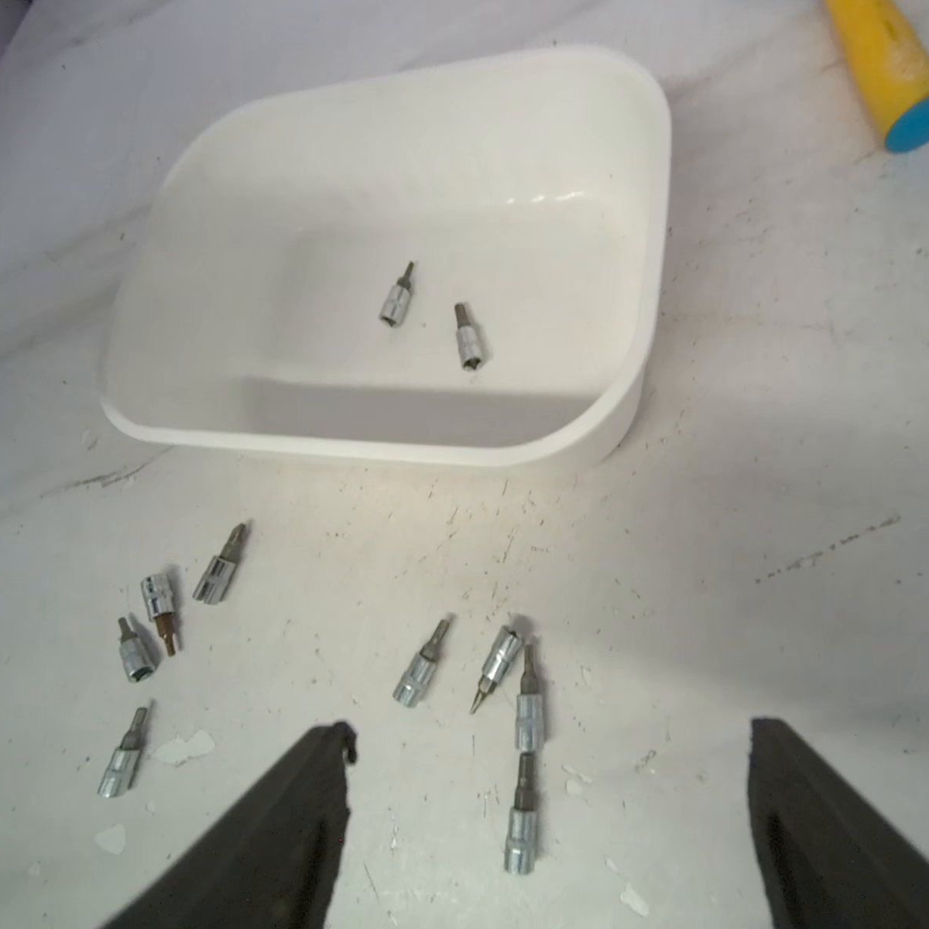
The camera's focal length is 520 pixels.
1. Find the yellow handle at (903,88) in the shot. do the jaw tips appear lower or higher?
In the shot, the jaw tips appear lower than the yellow handle at (903,88).
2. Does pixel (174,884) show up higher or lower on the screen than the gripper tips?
Pixel (174,884) is lower in the photo.
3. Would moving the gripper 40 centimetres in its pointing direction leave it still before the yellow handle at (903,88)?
No
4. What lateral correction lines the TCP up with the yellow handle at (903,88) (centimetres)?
About 14 centimetres to the right.
